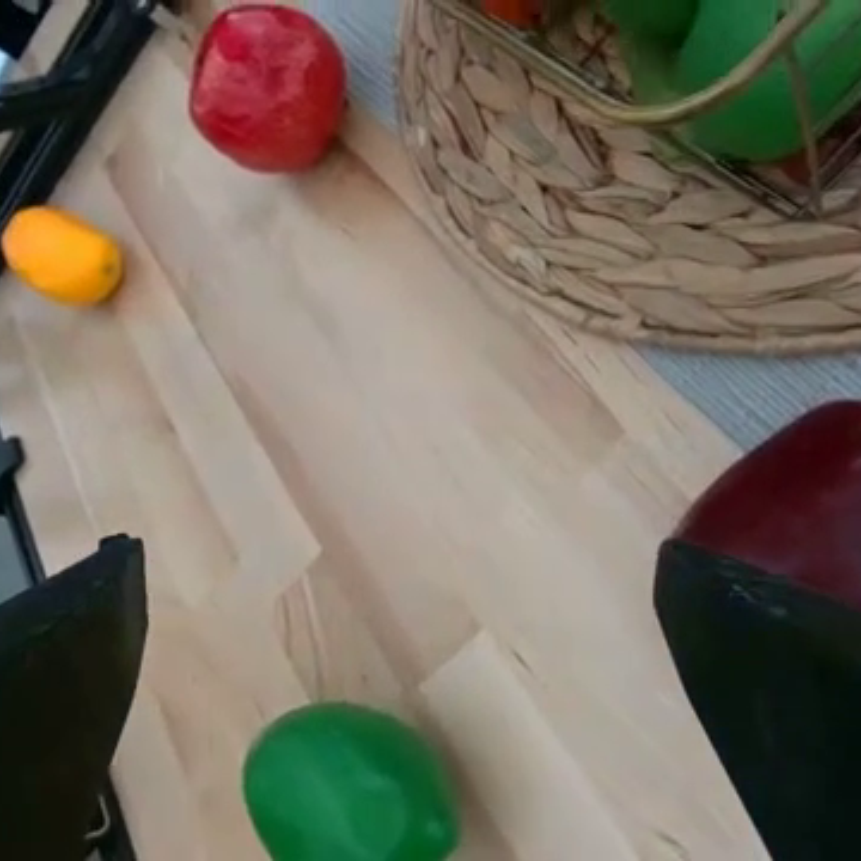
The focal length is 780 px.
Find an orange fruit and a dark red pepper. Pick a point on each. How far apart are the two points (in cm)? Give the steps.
Orange fruit: at (63, 254), depth ≈ 50.1 cm
Dark red pepper: at (850, 505), depth ≈ 19.0 cm
Offset across the image ≈ 33.5 cm
Depth offset = 50.1 - 19.0 = 31.1 cm
Total distance = √(offset across the image² + depth offset²) = √(33.5² + 31.1²) = 45.7 cm
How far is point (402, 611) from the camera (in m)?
0.335
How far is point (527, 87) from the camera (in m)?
0.332
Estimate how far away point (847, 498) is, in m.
0.191
